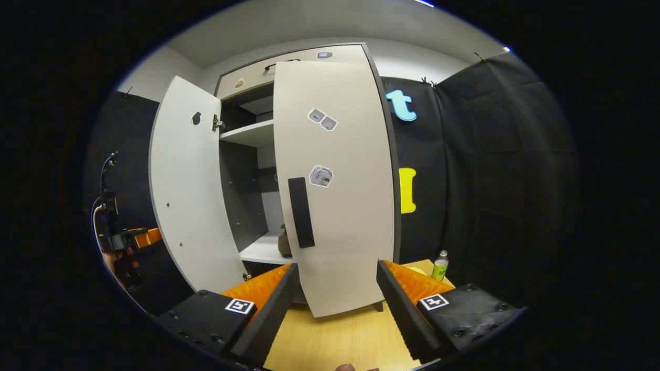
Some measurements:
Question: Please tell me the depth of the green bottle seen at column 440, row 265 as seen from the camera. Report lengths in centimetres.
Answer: 51.3 cm, roughly.

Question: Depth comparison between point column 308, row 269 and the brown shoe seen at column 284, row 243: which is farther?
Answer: The brown shoe seen at column 284, row 243 is further.

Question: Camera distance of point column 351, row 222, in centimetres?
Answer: Its depth is about 35.6 cm.

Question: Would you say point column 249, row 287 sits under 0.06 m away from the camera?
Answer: no

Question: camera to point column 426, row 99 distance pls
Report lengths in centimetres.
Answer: It's about 94.4 cm away.

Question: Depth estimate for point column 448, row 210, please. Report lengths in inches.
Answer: It's about 37.4 in away.

